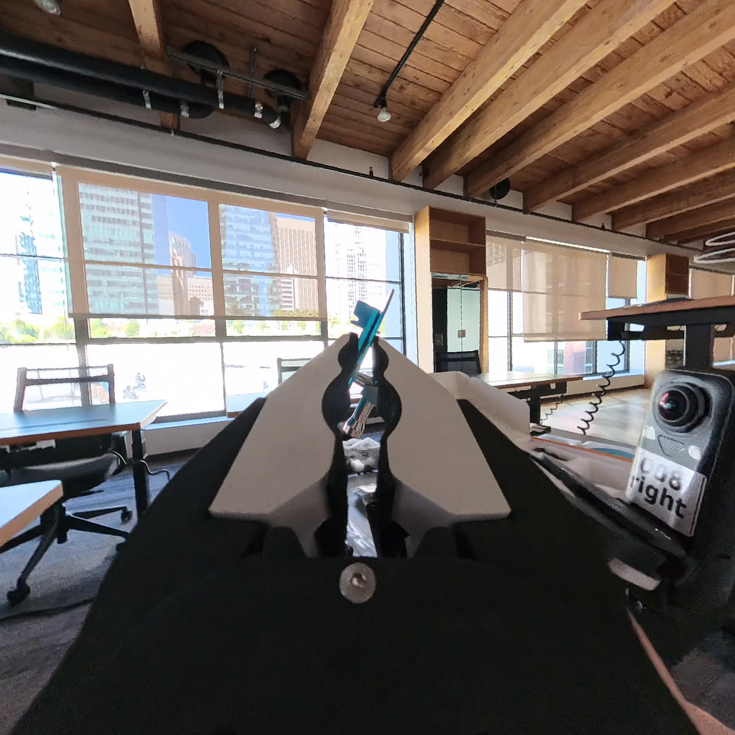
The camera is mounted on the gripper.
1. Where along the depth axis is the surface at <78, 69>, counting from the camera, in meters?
2.088 m or so.
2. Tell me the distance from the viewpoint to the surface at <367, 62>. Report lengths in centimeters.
I'd estimate 261.2 cm.
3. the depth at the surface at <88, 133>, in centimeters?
It's about 271.0 cm away.
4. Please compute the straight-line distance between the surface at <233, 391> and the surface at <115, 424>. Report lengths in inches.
That's roughly 94.2 in.
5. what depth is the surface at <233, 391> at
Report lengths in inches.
Looks like 142.1 in.
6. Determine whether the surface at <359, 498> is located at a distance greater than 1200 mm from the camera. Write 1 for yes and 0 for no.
0
